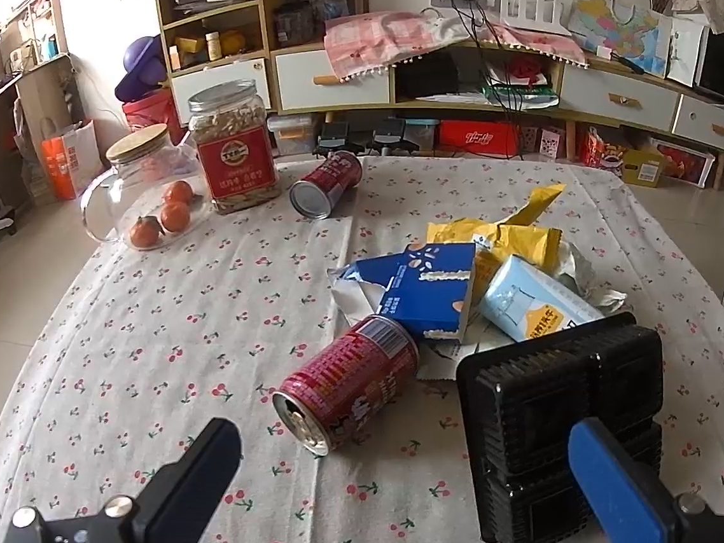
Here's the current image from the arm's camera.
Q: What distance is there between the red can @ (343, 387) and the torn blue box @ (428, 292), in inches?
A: 3.7 inches
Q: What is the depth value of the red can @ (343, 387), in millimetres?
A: 214 millimetres
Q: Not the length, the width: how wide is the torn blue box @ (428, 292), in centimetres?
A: 6.0 centimetres
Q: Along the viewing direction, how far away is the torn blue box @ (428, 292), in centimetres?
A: 27.1 centimetres
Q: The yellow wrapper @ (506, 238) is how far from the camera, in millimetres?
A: 295 millimetres
